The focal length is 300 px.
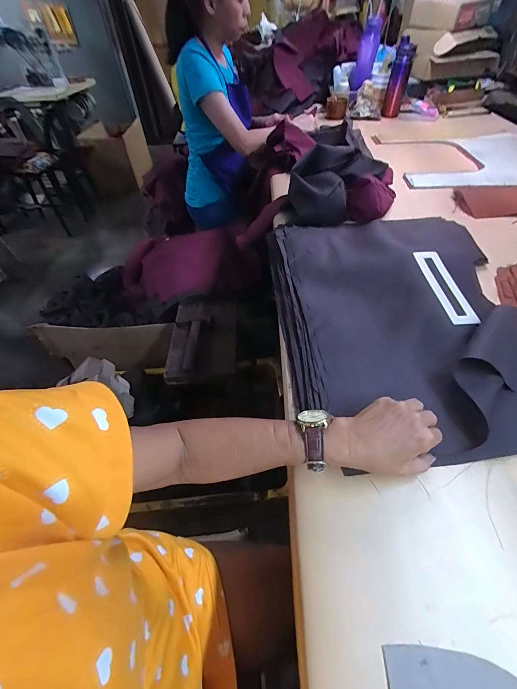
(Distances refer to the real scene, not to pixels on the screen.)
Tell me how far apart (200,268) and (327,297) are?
32.03 inches

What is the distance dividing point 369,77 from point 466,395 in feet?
4.80

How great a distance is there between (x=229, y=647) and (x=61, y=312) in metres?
1.18

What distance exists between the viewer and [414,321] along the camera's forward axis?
443 mm

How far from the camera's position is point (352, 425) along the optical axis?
0.31m

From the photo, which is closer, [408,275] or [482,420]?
[482,420]

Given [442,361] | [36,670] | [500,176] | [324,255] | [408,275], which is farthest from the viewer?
[500,176]

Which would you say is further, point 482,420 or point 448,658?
point 482,420

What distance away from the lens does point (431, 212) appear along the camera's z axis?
2.380 feet

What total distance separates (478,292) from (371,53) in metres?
1.34

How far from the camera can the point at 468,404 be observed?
13.96 inches

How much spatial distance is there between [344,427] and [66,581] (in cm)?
24.7

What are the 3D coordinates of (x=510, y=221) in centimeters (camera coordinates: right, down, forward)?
(56.8, -27.7, 68.1)

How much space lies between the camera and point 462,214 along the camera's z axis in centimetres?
70.9

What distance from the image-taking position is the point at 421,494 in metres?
0.33

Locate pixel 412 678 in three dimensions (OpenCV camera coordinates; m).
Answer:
(0.122, 0.264, 0.239)

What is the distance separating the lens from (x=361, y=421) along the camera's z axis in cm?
31.7

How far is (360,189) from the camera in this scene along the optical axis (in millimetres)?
660

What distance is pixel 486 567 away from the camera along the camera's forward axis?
0.29 m

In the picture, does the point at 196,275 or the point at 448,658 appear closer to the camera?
the point at 448,658

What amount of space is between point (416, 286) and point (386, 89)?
48.01 inches

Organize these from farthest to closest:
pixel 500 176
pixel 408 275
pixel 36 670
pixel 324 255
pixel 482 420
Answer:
1. pixel 500 176
2. pixel 324 255
3. pixel 408 275
4. pixel 482 420
5. pixel 36 670

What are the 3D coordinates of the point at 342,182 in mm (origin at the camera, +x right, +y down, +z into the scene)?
(185, -355, 665)
